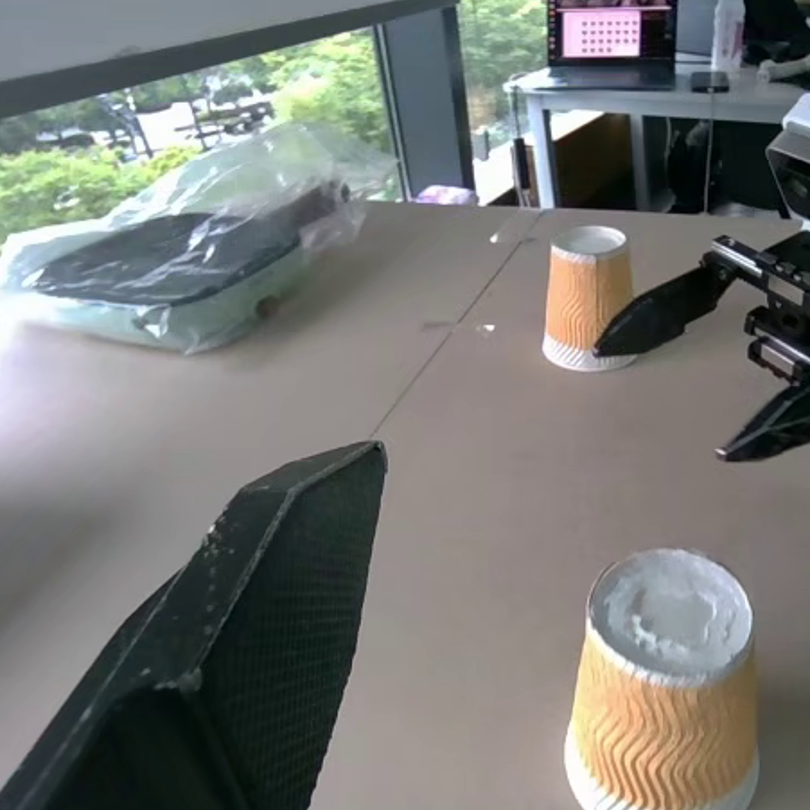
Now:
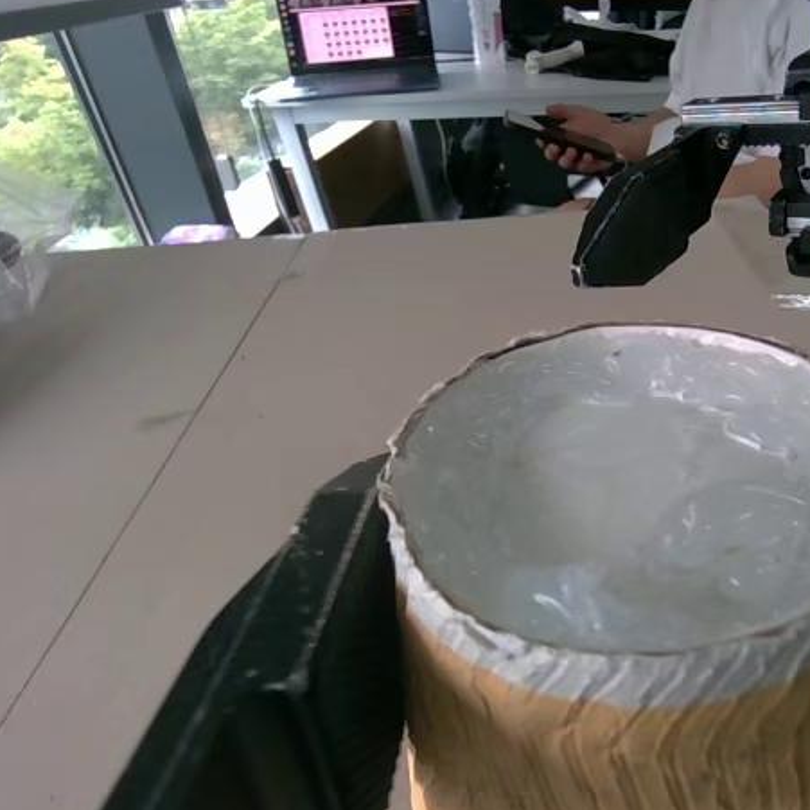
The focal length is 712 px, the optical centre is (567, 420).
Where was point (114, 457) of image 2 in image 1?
[402, 343]
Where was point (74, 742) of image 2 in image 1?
hidden
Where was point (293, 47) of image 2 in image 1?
[554, 42]
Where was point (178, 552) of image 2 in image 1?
[440, 406]
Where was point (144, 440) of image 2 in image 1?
[422, 337]
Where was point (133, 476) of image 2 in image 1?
[414, 357]
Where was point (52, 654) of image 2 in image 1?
hidden
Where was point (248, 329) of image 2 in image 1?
[495, 274]
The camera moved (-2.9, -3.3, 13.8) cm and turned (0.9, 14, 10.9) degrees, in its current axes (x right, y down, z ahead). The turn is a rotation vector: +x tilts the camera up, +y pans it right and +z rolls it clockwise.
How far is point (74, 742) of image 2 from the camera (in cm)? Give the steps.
Match in image 1: hidden, so can't triangulate
Estimated depth ≈ 23.5 cm
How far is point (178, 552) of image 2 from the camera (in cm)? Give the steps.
Match in image 1: (440, 406)
Lens distortion: small
Without the rotation = (440, 406) rotated by (-0.9, -14, -10.9) degrees = (250, 460)
Disparity in y = 460 − 552 = -92 px
Pixels from centre = 460 − 420 = 40 px
Depth = (focal length × move down − pixels from centre × move ahead) ÷ disparity = (712 × (-3.3) − 40 × 13.8) ÷ (-92) = (-2349.6 − 552) ÷ (-92) = -2901.6 ÷ (-92) = 31.5 cm
